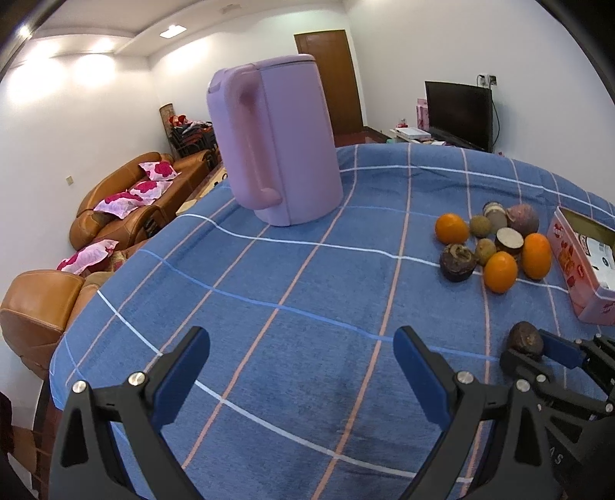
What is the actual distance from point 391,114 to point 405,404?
3470mm

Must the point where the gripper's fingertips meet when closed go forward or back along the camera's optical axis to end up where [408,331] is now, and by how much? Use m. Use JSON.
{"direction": "back", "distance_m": 0.033}

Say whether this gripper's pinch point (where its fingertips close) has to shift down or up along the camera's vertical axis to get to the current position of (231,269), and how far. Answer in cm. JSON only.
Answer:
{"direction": "up", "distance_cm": 2.8}

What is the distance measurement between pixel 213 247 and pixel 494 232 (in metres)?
0.358

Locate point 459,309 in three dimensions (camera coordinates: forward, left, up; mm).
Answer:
(161, -132, -39)

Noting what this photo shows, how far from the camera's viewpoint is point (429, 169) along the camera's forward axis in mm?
287

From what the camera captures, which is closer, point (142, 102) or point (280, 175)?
point (280, 175)

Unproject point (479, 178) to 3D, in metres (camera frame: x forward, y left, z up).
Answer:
(0.248, -0.256, 0.120)

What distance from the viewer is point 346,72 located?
3057 millimetres

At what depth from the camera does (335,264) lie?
229 mm

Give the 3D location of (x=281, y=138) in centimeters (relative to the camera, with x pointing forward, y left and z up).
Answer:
(23.4, 2.2, 13.7)

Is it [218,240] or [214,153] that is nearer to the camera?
[218,240]

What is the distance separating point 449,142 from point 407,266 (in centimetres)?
184.5

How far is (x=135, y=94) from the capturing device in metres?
2.392

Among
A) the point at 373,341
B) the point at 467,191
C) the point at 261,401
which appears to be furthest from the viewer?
the point at 467,191

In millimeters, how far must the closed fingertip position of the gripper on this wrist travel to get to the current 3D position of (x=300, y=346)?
48

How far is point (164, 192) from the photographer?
2.087 metres

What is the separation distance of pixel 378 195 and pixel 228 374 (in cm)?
29.3

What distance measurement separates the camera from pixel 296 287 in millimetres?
216

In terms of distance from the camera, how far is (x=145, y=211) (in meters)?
1.630

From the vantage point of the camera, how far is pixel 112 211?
1529mm

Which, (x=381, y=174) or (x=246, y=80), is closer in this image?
(x=246, y=80)

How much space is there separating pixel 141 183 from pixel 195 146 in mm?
1536

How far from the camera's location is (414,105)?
1.940 metres

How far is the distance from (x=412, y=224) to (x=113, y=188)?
2743 millimetres

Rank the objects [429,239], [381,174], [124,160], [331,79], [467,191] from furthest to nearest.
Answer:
1. [331,79]
2. [124,160]
3. [381,174]
4. [467,191]
5. [429,239]

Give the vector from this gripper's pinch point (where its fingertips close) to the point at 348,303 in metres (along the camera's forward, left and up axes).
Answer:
(0.061, -0.040, 0.001)
